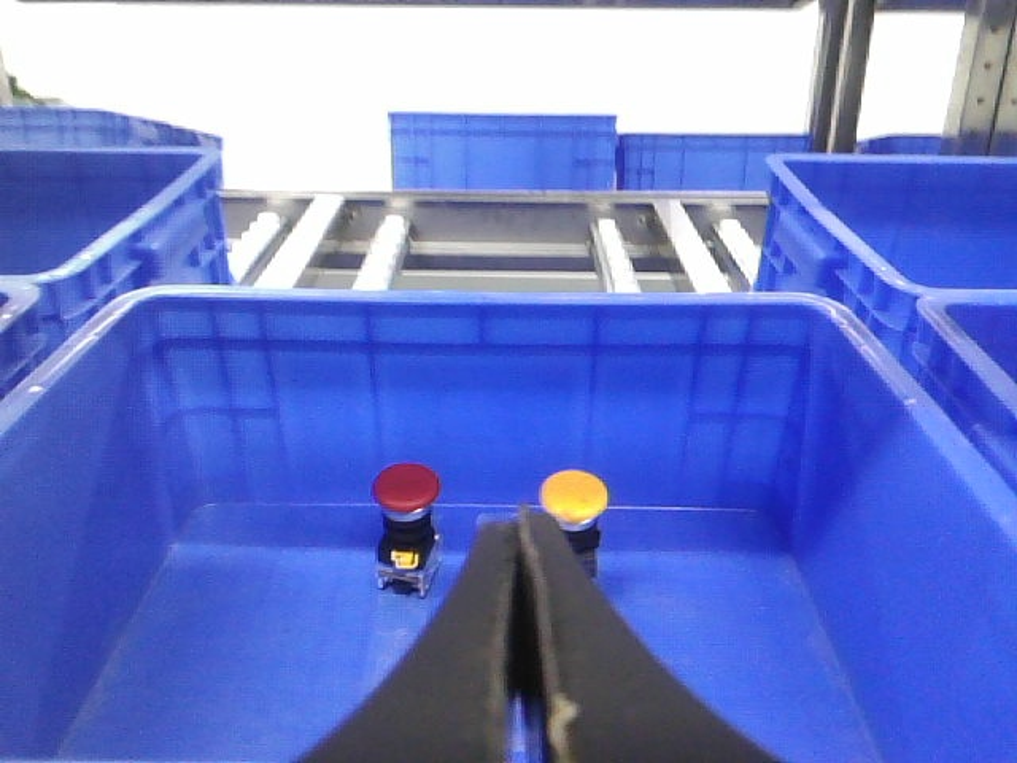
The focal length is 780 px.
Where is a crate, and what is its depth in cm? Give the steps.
Position in the image: (450, 151)
Opposite edges: (392, 150), (613, 153)
Span in pixels = √((613 − 392)² + (153 − 150)²) = 221 px
Actual span ≈ 39.0 cm
Depth = focal length × actual span ÷ span in pixels = 780 × 39.0 ÷ 221 = 137.6 cm
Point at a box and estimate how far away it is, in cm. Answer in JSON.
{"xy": [901, 229], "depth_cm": 75.4}
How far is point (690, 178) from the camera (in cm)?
166.4
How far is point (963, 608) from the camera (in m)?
0.312
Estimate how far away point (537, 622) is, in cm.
8.6
